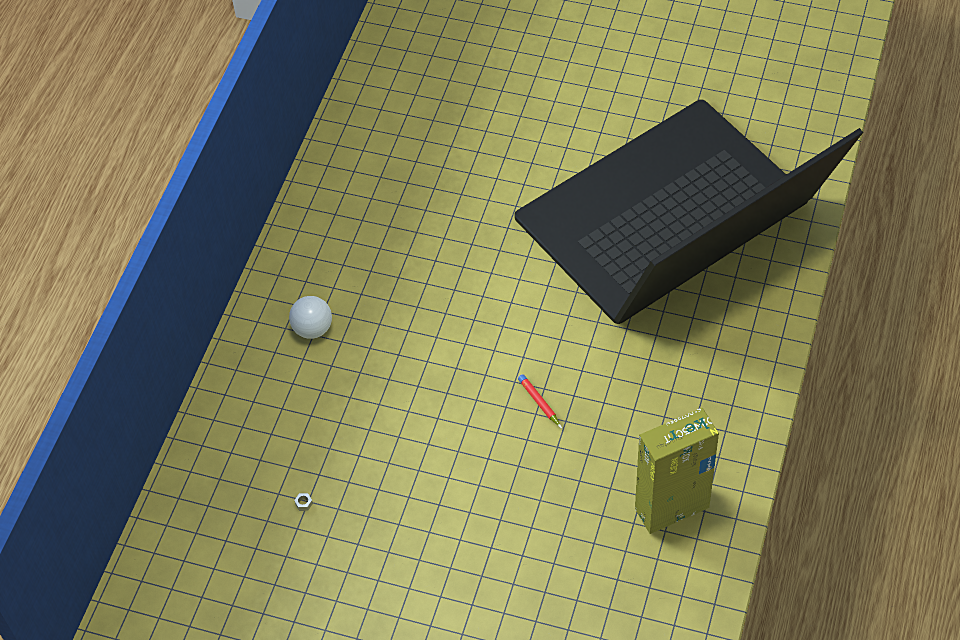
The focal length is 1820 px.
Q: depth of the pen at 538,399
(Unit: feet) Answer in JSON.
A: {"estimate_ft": 7.7}
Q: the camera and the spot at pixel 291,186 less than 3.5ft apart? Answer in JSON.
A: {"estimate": false}
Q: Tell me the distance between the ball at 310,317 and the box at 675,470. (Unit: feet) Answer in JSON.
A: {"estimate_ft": 1.8}
